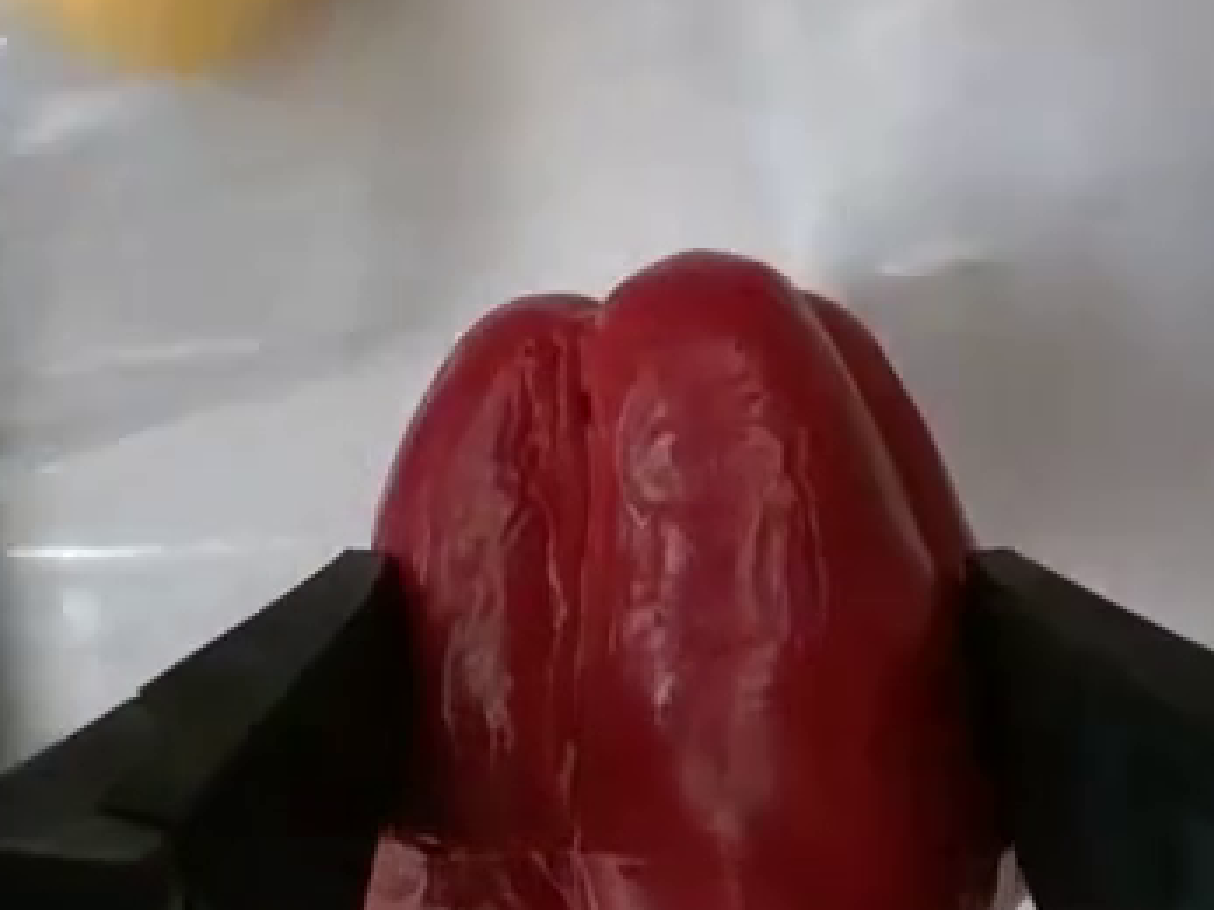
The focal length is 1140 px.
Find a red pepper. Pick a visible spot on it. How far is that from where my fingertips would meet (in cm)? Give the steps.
Where the fingertips would meet: at (682, 610), depth ≈ 11.0 cm
Red pepper: at (694, 845), depth ≈ 8.4 cm
Ahead = object depth − fingertip depth = 8.4 − 11.0 = -2.6 cm
Right of the fingertips ≈ -0.1 cm
Down from the fingertips ≈ 1.3 cm
Total distance = √(ahead² + right² + down²) = √((-2.6)² + (-0.1)² + 1.3²) = 2.9 cm
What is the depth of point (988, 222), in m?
0.20
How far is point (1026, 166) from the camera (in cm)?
19.3
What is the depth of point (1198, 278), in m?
0.18
